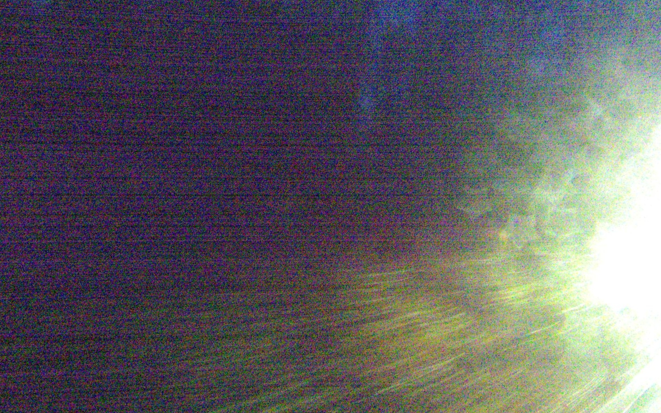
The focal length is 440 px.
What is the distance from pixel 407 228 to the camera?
6.02 meters

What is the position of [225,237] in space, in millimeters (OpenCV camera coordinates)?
(-1003, 286, 4142)

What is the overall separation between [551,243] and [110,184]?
707cm

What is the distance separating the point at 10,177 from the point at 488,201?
8.35 metres

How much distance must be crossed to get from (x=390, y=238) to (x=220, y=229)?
2.27 m

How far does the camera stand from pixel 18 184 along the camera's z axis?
13.8 ft

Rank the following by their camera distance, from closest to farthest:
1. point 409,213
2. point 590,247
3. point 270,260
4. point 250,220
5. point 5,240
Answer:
1. point 5,240
2. point 270,260
3. point 250,220
4. point 409,213
5. point 590,247

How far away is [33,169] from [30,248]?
211cm

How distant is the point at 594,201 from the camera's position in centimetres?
1846

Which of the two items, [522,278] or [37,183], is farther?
[522,278]

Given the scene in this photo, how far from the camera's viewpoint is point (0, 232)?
10.5 ft

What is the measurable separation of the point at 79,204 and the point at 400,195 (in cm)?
525

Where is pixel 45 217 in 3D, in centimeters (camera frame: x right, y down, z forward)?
(-233, 9, 348)

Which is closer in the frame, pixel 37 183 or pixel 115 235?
pixel 115 235

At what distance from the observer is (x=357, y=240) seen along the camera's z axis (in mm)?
5147

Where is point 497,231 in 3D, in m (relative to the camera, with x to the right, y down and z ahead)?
(2.75, 0.39, 7.25)

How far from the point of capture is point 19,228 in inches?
129

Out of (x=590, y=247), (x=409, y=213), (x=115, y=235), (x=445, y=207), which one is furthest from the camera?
(x=590, y=247)

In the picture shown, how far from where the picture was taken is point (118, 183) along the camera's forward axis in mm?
4997

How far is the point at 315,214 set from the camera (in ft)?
17.8

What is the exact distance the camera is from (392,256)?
16.8ft

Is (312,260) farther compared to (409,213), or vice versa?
(409,213)

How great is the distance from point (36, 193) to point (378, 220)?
3.93m
